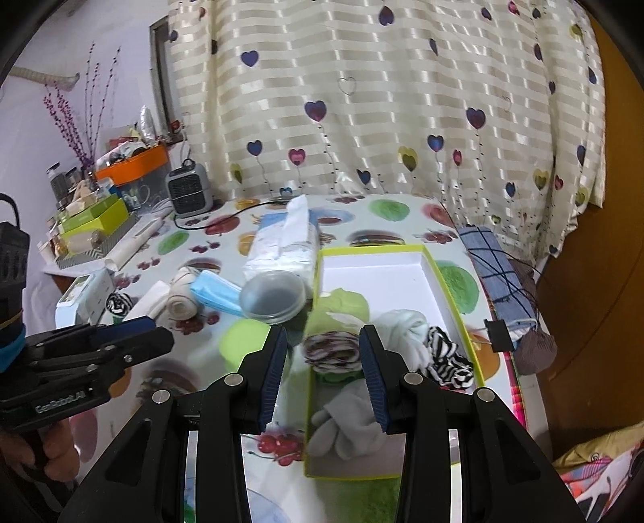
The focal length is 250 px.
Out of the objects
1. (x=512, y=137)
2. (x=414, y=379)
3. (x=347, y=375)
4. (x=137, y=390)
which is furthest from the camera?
(x=512, y=137)

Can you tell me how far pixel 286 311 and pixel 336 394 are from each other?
0.088 metres

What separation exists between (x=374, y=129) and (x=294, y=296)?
1.791ft

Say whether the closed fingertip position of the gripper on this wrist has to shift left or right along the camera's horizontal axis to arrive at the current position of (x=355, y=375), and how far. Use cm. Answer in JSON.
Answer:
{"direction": "right", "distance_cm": 2.8}

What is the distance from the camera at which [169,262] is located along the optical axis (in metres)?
0.419

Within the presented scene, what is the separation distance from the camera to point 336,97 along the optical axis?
1.733ft

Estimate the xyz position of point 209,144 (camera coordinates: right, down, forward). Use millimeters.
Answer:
(-322, -363, 600)

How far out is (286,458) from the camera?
165 mm

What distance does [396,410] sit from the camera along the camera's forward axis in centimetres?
6.7

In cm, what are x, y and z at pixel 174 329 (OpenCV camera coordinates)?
(-19.8, 8.1, 28.9)

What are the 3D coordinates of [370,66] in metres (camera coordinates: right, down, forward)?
(0.127, -0.509, 0.457)

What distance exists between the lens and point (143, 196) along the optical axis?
680 millimetres

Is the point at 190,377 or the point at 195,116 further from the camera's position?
the point at 195,116

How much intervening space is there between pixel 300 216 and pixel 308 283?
0.299ft

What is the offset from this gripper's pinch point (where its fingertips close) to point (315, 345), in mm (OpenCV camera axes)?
(-5, 22, 55)

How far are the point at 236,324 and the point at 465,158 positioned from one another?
716 millimetres

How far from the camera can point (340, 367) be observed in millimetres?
184

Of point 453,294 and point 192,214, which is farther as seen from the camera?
point 192,214

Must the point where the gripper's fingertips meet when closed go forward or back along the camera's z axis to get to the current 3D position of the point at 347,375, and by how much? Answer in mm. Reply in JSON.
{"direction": "forward", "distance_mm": 62}

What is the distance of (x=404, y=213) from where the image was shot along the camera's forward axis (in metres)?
0.473

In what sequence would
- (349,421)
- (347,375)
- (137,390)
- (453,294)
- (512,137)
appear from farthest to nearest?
(512,137)
(453,294)
(137,390)
(347,375)
(349,421)

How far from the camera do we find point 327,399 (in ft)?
0.623

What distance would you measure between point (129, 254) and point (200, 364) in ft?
1.297

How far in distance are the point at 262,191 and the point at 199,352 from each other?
0.550 metres

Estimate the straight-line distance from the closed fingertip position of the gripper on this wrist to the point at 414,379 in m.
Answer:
0.063

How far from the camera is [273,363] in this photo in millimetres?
91

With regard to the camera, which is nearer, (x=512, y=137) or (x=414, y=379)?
(x=414, y=379)
